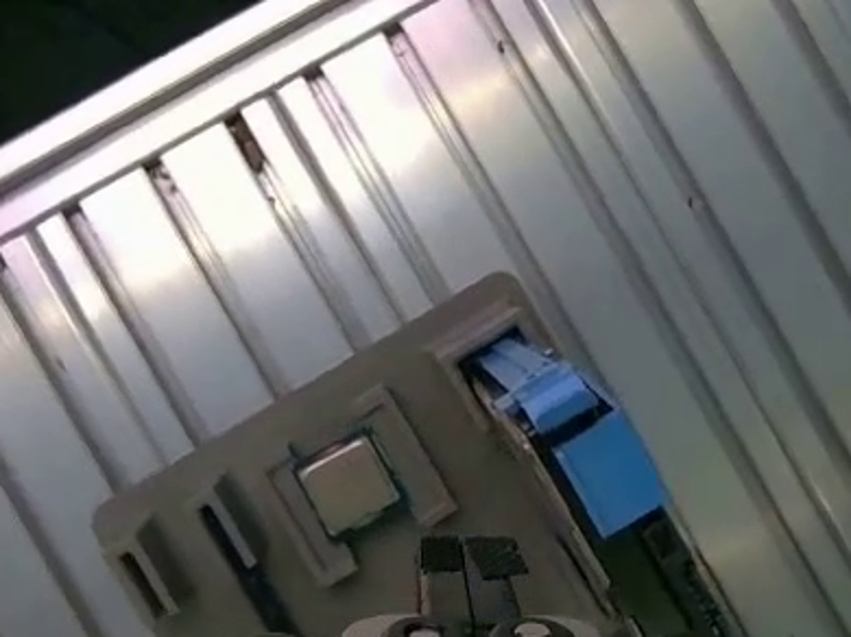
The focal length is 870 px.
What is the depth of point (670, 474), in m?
0.378
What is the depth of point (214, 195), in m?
0.375
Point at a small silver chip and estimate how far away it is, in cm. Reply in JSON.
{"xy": [348, 481], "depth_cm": 35.2}
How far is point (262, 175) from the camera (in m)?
0.381
